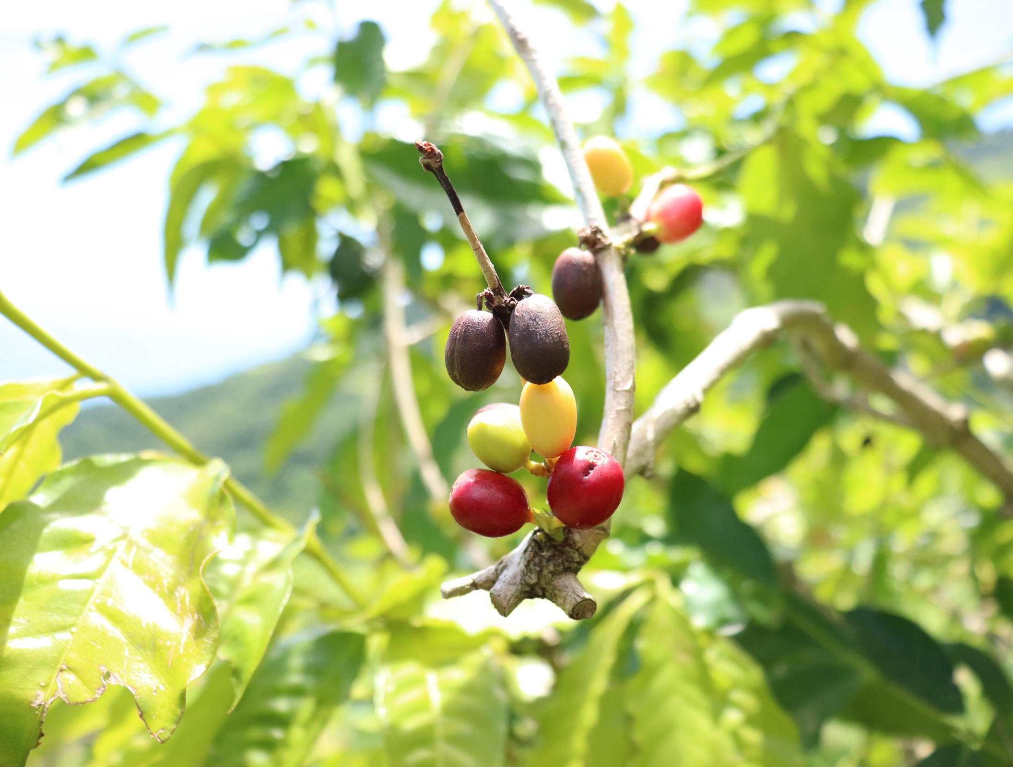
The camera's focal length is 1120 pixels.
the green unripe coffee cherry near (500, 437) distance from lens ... 19 cm
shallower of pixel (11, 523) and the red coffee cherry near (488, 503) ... the red coffee cherry near (488, 503)
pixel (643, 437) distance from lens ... 20 cm
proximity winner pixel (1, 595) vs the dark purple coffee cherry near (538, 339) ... the dark purple coffee cherry near (538, 339)
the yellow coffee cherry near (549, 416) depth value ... 19 cm
